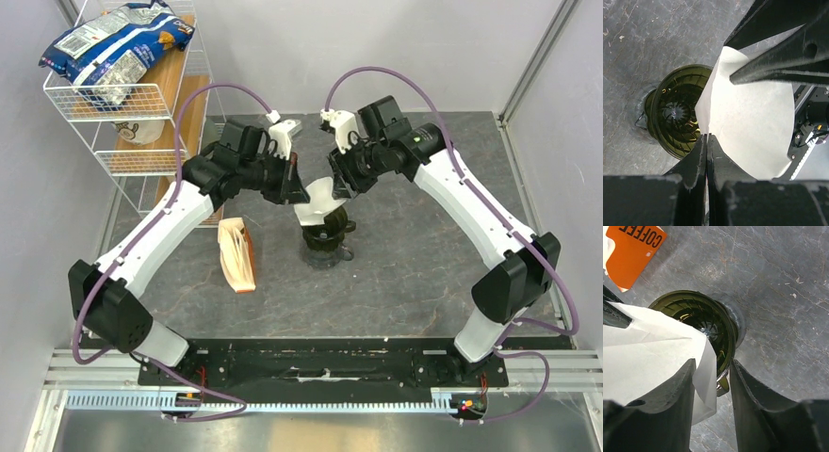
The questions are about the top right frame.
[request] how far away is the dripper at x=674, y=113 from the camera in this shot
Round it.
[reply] 29 cm
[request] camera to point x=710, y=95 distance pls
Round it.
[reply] 17 cm
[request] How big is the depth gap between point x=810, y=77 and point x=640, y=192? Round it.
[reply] 12 cm
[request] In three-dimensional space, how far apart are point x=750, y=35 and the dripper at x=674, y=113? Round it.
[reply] 17 cm
